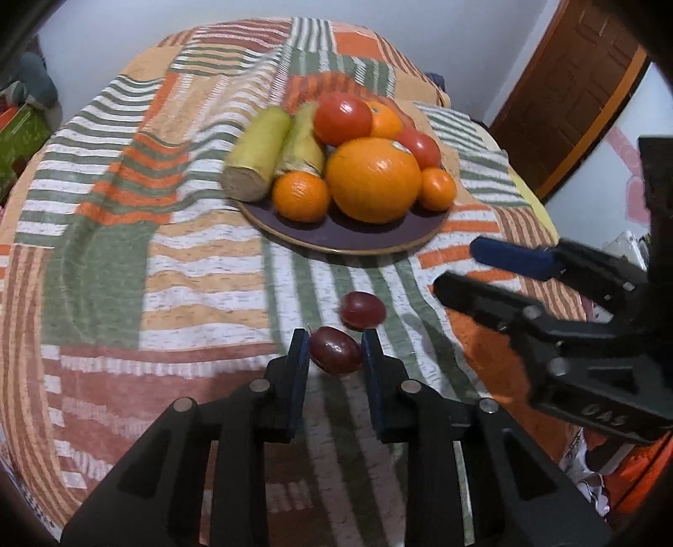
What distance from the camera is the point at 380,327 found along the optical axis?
0.152 metres

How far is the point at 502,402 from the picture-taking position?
0.380 feet

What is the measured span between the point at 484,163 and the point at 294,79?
29.7cm

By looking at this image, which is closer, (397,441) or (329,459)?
(397,441)

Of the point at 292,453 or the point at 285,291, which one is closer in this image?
the point at 292,453

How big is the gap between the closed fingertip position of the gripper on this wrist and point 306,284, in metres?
0.041

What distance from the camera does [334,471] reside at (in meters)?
0.093

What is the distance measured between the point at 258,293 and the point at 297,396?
0.262 feet

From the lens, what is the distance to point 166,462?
4.1 centimetres

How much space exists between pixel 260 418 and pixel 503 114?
2.395 meters

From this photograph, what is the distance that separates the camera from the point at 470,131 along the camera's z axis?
34.2 centimetres

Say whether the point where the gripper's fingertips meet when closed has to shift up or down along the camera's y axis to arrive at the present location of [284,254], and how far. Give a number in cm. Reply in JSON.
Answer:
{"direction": "up", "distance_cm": 4.5}

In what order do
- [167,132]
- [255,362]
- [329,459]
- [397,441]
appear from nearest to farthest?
[397,441], [329,459], [255,362], [167,132]

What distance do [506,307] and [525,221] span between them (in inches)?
9.05

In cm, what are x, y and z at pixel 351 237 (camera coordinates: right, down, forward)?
(1.0, -2.3, 17.4)

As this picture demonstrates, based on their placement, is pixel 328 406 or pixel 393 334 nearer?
pixel 328 406

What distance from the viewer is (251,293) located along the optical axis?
0.146 meters

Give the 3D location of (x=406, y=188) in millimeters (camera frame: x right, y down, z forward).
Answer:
(44, -53, 156)

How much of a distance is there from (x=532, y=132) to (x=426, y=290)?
2.093 m

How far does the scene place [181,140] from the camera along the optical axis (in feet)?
0.694

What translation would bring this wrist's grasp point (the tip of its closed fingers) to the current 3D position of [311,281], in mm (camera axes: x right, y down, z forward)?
(-15, -29, 26)

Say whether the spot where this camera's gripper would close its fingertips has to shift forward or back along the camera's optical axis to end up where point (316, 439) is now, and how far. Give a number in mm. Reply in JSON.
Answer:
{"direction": "back", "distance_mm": 26}

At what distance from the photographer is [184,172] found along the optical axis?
0.187 m

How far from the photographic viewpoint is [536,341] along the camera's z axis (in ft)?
0.229

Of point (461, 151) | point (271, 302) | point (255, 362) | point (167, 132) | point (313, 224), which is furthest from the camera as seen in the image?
point (461, 151)

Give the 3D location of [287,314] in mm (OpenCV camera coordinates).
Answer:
(-29, 25, 143)

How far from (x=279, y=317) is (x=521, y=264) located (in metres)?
0.144
